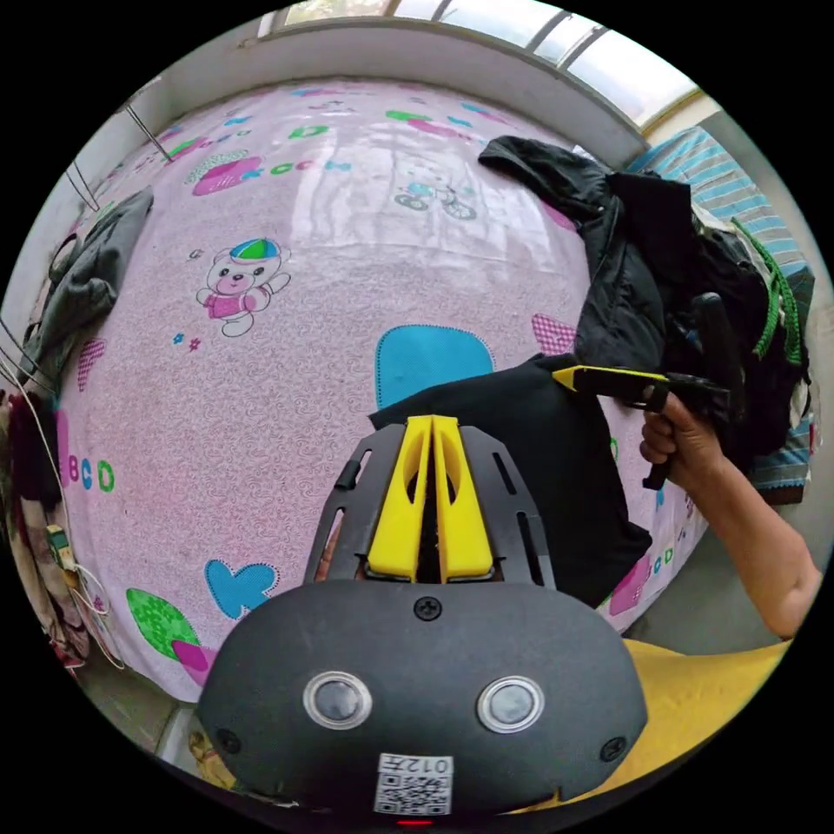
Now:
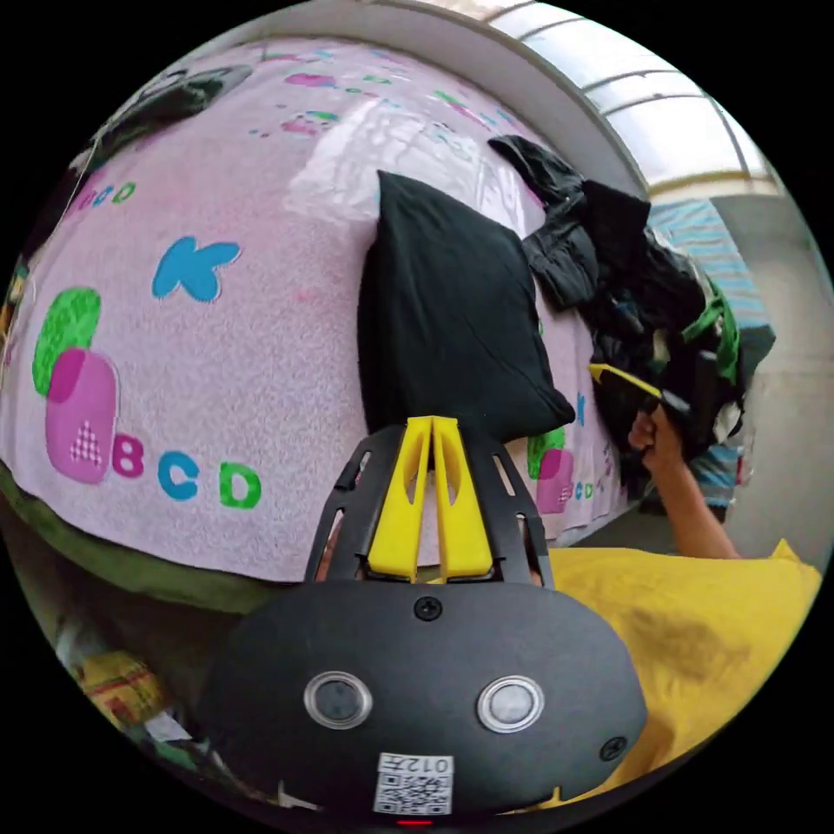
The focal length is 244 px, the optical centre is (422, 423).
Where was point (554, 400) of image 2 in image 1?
[628, 551]
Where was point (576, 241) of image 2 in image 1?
[633, 281]
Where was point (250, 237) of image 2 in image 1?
[273, 554]
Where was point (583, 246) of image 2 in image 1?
[642, 283]
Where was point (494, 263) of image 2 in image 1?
[559, 453]
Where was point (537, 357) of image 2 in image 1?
[612, 517]
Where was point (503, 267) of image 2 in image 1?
[570, 446]
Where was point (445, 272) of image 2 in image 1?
hidden
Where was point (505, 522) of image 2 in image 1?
on the gripper
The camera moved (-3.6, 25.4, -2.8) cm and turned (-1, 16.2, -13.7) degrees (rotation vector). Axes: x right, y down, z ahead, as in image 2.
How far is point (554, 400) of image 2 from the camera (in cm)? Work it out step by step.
Same point in image 1: (628, 551)
Lens distortion: too large to triangulate
Depth ≈ 32.3 cm
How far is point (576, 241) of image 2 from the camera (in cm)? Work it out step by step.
Same point in image 1: (633, 281)
Lens distortion: too large to triangulate
Depth ≈ 40.6 cm
